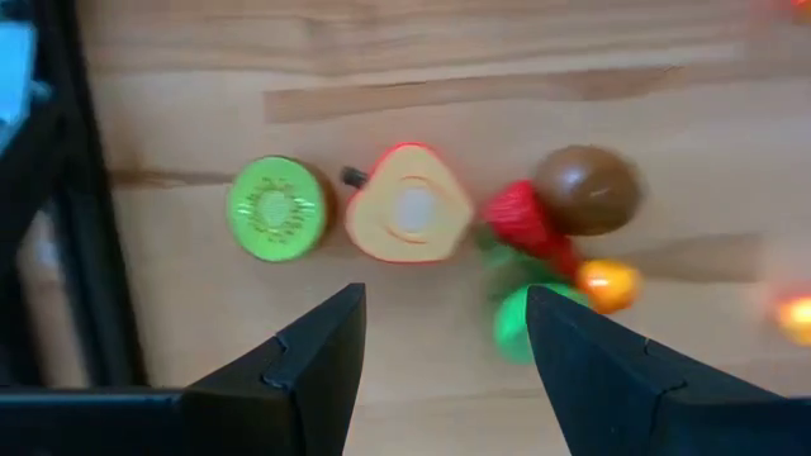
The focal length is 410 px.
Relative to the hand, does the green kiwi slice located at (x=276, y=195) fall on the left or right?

To reach the green kiwi slice located at (x=276, y=195), the hand has to go left.

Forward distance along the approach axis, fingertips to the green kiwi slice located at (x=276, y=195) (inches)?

Along where the gripper points, the separation between its tips and the green kiwi slice located at (x=276, y=195) is 3.1 inches.

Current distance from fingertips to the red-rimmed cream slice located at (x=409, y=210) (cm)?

The straight-line distance between the gripper tips and the red-rimmed cream slice located at (x=409, y=210) is 8.6 centimeters.

